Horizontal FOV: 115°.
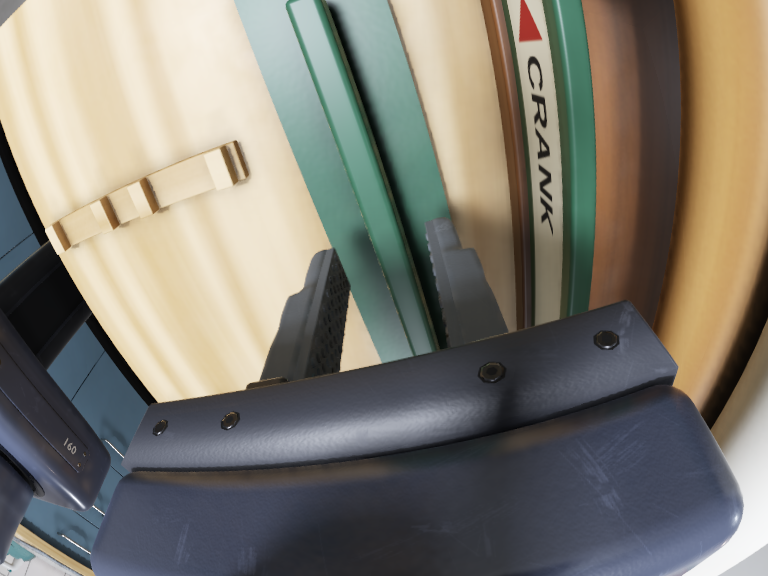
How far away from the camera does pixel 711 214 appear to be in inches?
3.21

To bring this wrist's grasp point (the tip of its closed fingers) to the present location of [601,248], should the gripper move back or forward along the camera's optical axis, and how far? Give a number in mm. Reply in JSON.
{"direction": "forward", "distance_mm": 26}

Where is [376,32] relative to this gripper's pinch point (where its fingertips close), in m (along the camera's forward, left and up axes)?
(-0.019, 0.004, 0.094)

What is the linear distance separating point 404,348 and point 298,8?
18.9 centimetres

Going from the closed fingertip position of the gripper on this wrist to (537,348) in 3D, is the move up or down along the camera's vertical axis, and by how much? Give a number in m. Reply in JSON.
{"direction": "down", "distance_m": 0.024}

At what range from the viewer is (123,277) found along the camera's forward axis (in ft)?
0.700

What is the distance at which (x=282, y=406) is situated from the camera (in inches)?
2.69

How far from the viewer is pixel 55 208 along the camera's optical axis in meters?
0.183

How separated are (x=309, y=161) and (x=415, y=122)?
52mm

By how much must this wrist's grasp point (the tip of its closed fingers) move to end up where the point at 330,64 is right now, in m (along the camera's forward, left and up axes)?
(-0.029, 0.021, 0.070)

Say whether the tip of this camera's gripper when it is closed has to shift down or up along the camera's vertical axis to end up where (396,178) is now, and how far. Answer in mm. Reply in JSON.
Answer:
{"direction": "up", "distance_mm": 38}

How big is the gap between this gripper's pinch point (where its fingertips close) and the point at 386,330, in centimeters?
7.9

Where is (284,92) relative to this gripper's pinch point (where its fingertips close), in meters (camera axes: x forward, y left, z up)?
(-0.005, 0.045, 0.073)

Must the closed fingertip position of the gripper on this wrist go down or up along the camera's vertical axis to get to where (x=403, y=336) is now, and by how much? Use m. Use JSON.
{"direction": "down", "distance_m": 0.042}

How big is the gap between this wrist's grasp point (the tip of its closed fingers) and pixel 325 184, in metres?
0.050

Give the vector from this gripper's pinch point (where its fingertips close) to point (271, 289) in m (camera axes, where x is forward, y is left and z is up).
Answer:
(0.063, 0.067, -0.014)

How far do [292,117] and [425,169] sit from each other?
0.066m

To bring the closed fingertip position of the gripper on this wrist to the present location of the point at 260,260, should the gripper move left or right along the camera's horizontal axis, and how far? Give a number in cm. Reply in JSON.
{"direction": "left", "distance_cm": 7.0}

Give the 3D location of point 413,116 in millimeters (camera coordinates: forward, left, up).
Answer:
(158, -13, 76)

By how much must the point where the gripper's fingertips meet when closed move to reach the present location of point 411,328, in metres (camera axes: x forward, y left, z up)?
(0.040, -0.013, -0.034)
